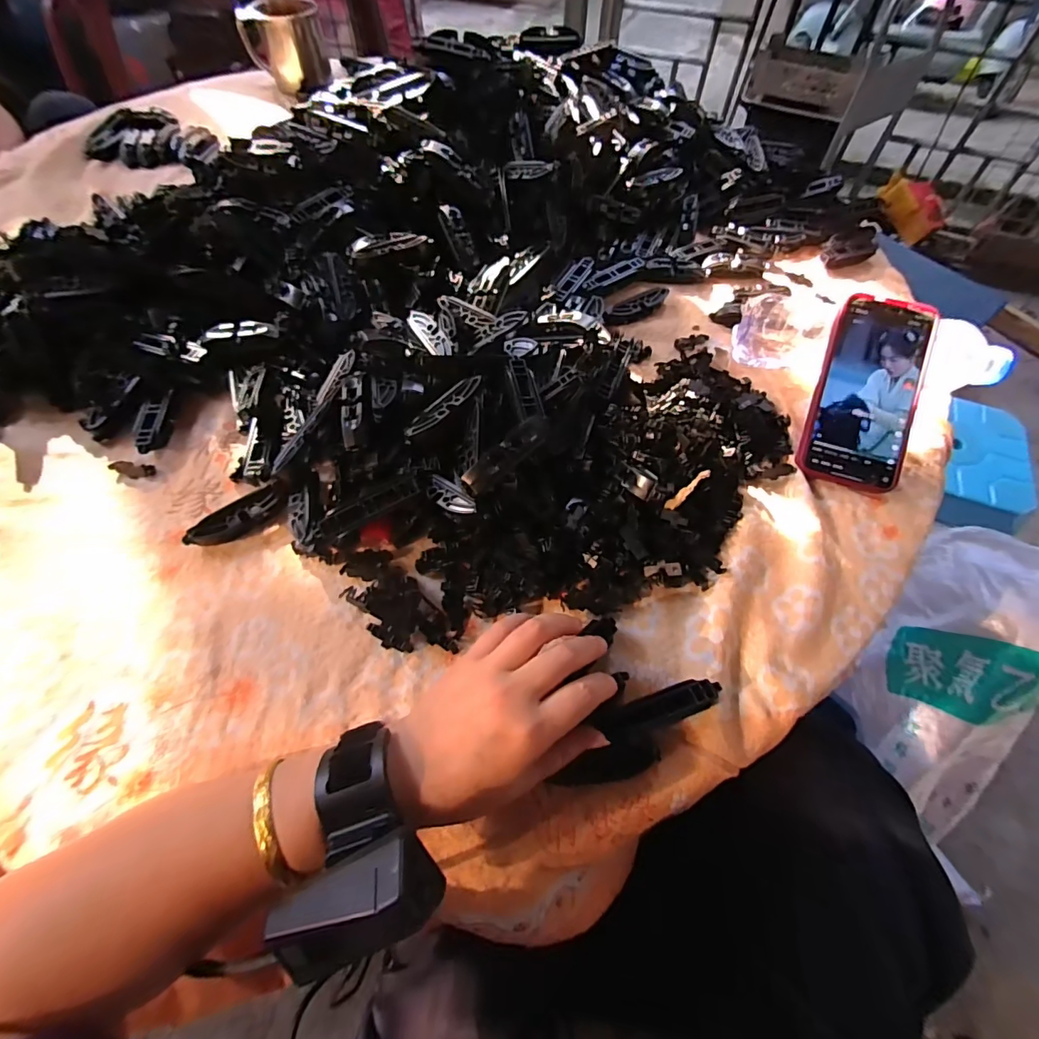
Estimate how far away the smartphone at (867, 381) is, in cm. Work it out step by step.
Opposite edges: (891, 298), (843, 485)
Actual size parallel to the image plane ≈ 15.9 cm
Size in the image = √((891 - 843)² + (485 - 298)²) = 193 px
Focal length ≈ 480 px
Depth = focal length · actual size / size in the image = 480 · 15.9 / 193 = 39.5 cm
